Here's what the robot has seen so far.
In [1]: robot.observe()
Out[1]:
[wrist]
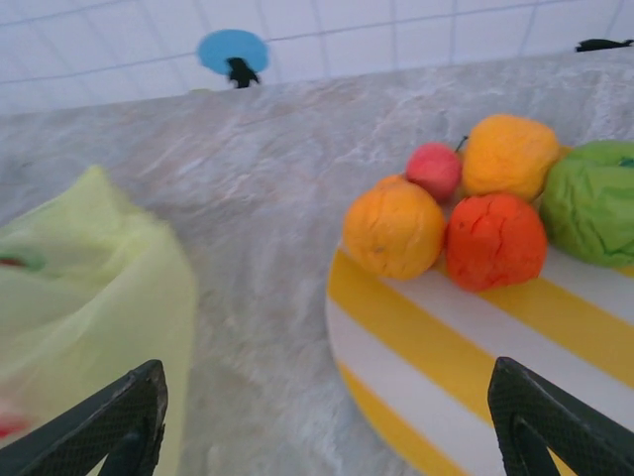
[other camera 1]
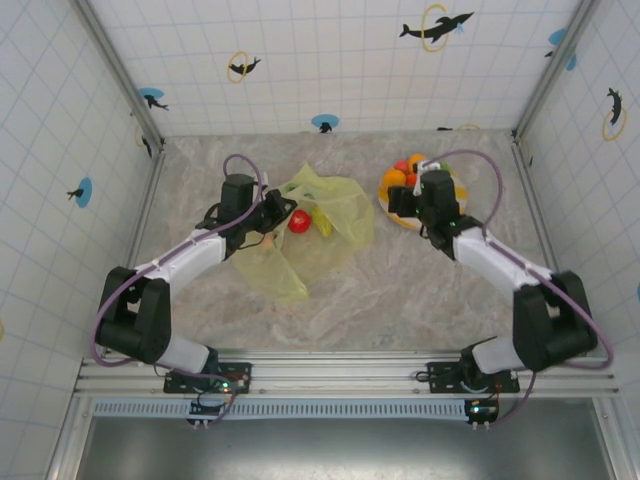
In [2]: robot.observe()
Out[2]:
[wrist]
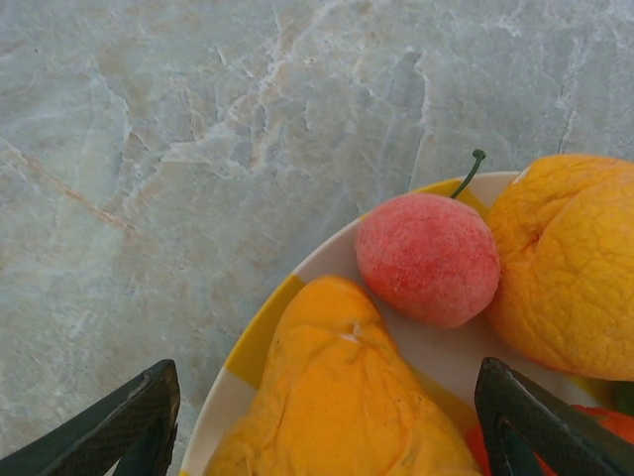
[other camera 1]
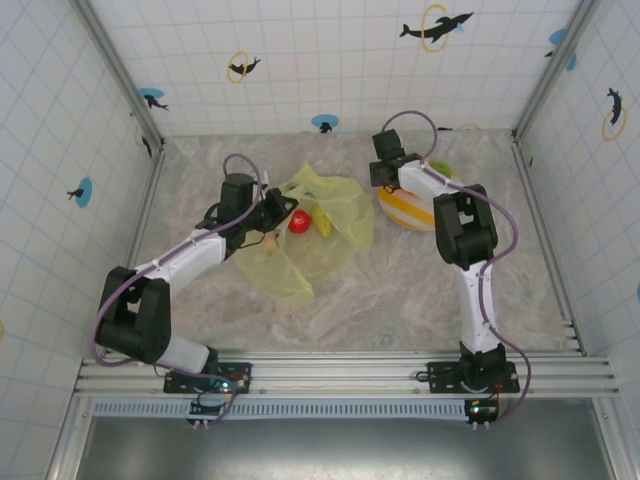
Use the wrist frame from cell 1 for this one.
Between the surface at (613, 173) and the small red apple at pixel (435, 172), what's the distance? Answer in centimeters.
10.2

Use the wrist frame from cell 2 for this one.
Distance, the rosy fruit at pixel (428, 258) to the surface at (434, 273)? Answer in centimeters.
0.4

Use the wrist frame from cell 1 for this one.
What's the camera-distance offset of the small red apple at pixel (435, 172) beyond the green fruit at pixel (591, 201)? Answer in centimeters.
6.3

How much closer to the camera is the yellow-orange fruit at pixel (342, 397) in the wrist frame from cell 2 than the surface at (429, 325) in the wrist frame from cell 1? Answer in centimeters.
17.0

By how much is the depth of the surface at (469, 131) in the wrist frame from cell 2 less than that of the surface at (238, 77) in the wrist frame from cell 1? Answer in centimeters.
31.4

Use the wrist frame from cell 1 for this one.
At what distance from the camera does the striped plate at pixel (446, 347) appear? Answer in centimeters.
24.2

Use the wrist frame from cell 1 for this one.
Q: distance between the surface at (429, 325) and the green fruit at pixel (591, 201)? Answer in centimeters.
11.7

